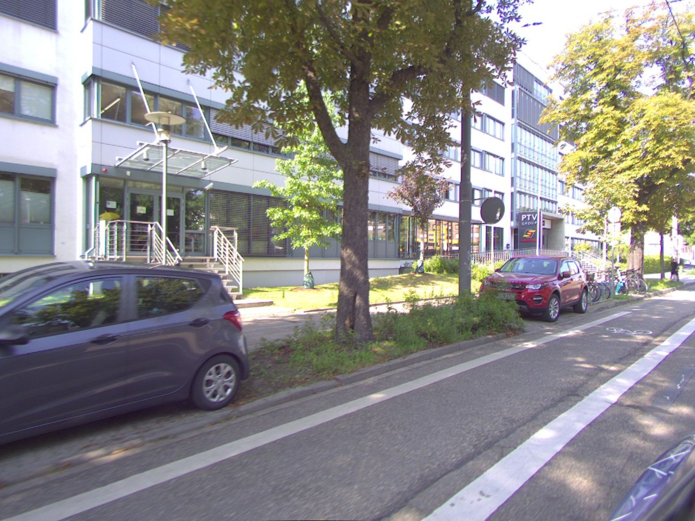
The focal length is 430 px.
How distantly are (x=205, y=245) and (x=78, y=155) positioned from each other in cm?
521

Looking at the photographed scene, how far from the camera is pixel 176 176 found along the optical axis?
15222 mm

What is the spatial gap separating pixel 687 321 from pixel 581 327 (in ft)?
10.4

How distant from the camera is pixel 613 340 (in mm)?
8514

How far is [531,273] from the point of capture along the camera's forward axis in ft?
39.0

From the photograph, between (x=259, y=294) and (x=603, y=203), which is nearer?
(x=259, y=294)

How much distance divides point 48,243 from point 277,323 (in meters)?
9.80

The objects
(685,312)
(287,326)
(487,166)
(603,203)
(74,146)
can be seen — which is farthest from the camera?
(487,166)

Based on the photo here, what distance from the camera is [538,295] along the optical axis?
1186cm

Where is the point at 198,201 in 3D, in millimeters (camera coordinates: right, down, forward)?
(-6752, -2586, 19044)

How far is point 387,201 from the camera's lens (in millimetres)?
24387

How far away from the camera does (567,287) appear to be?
11.9 meters

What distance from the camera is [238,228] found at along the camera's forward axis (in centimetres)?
1768

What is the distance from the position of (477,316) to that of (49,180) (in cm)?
1410

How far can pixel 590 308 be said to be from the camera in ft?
45.7

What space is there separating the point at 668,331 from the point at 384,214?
16320mm

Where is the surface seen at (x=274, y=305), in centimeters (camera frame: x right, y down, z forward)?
(-213, 128, 1244)

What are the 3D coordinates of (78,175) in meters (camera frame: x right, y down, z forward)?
(-9.31, -2.84, 14.23)

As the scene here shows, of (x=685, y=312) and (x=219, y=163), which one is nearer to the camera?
(x=685, y=312)

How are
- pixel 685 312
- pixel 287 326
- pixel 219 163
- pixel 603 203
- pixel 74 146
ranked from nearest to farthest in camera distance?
1. pixel 287 326
2. pixel 685 312
3. pixel 74 146
4. pixel 219 163
5. pixel 603 203

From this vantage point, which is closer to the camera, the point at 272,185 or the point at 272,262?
the point at 272,185

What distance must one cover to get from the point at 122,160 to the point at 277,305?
6814 mm

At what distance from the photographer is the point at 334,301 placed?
717 centimetres
